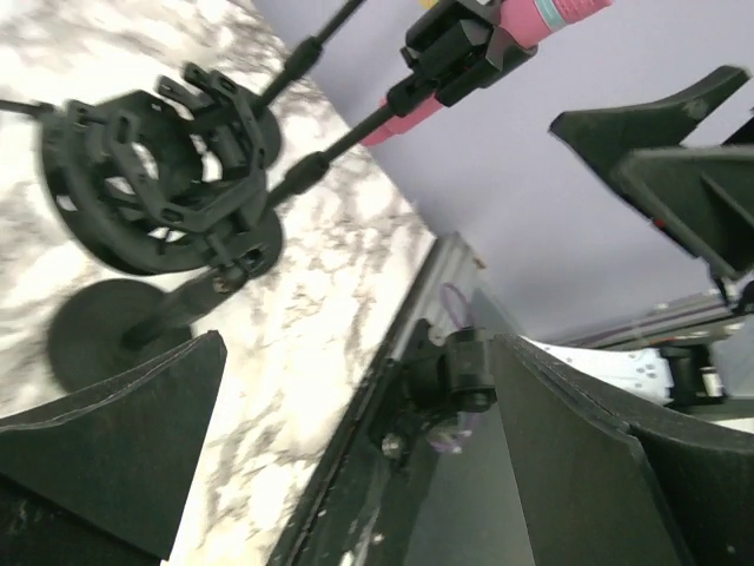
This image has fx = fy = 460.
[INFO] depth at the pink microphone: 28.0 centimeters
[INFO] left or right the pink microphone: right
